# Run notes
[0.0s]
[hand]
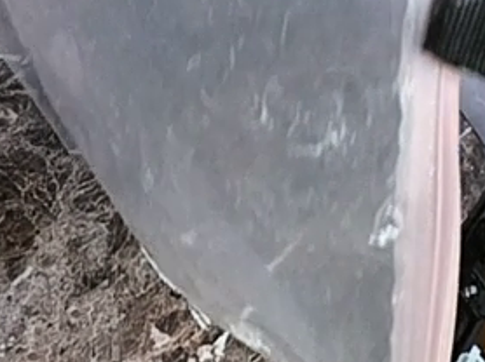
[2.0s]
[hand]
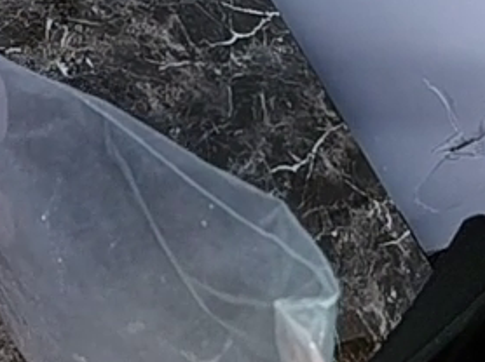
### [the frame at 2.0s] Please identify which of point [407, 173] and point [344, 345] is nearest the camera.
Point [344, 345]

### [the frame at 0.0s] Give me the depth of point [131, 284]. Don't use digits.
Three hundred eighty-nine millimetres

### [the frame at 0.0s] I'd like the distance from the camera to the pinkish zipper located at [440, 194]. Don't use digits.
One hundred forty millimetres

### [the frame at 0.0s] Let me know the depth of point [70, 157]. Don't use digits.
Four hundred one millimetres

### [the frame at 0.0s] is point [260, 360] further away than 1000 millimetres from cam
No

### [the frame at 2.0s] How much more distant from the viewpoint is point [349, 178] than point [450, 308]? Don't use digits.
Five hundred eighty-eight millimetres

